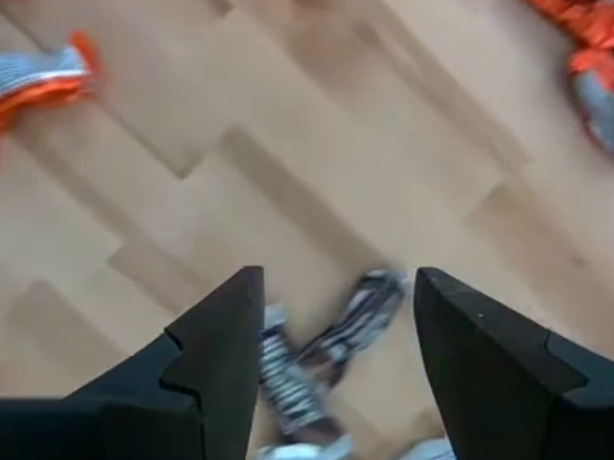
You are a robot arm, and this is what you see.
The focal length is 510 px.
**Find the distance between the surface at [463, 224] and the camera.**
11.1 inches

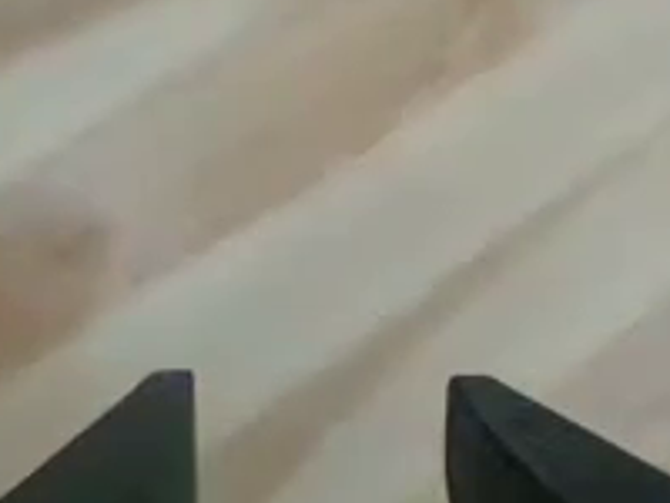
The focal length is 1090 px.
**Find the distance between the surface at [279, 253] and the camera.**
11.4 inches

